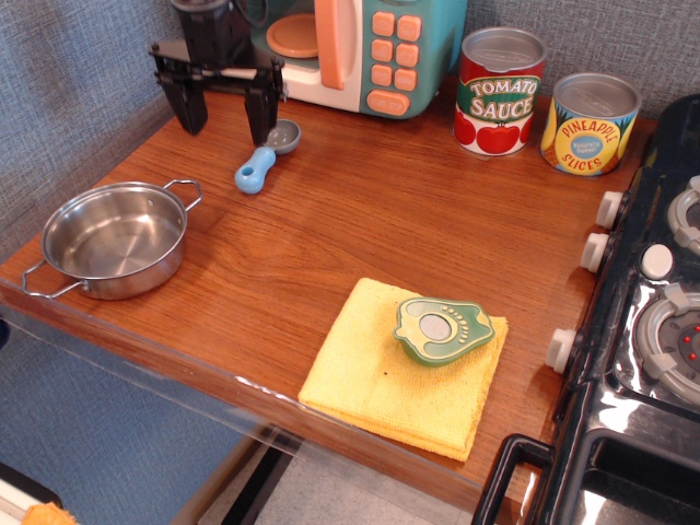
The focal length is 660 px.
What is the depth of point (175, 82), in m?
0.482
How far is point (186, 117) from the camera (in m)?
0.503
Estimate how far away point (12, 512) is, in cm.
26.5
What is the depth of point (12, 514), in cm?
26.4
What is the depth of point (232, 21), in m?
0.455
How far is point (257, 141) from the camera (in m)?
0.501
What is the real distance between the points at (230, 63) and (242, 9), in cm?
4.1
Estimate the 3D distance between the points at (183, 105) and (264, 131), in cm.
6.4
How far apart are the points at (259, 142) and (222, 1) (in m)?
0.108
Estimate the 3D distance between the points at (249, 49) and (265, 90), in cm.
3.4
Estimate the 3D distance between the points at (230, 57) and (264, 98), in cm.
3.6
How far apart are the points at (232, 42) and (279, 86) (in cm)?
4.4
